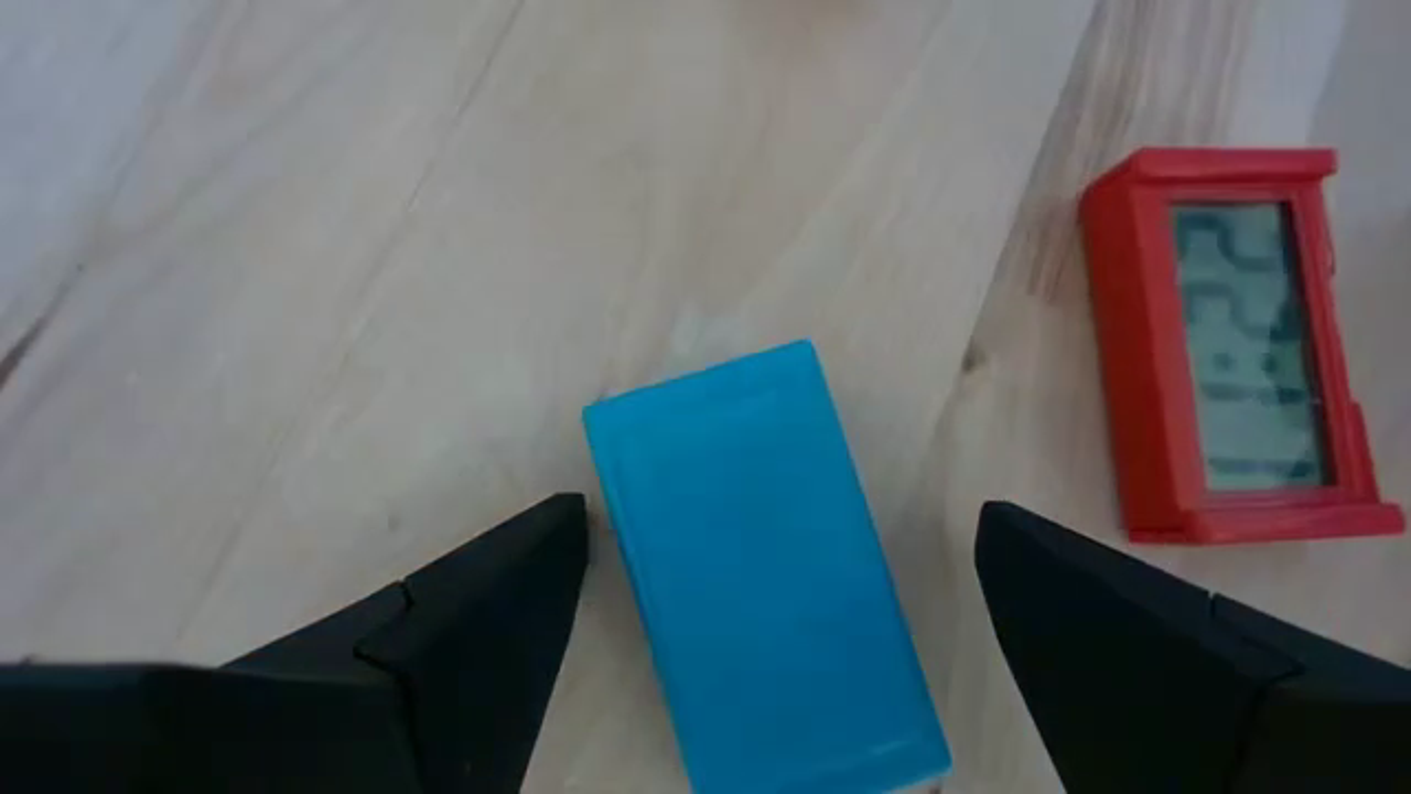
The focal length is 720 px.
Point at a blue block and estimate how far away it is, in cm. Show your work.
Location: (768, 561)
Opposite edges: (644, 628), (882, 555)
Span in pixels = sqrt((882 - 644)^2 + (628 - 555)^2) = 249 px
Real span: about 3.3 cm
Depth = focal length * real span / span in pixels = 720 * 3.3 / 249 = 9.5 cm
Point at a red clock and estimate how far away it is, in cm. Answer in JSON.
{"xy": [1231, 342], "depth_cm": 11.0}
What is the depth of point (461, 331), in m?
0.111
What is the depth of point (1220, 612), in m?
0.069
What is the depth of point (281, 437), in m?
0.107
